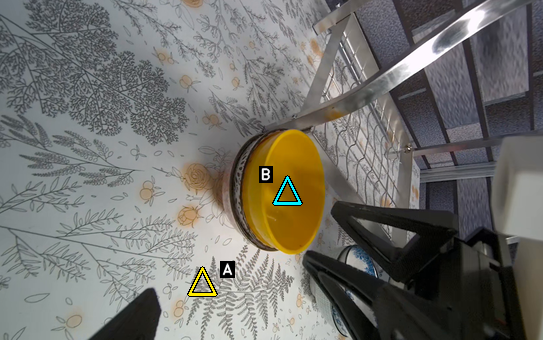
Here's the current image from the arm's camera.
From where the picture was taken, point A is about 22.9 cm away.
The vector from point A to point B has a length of 12.9 cm.
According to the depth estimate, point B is 26.1 cm from the camera.
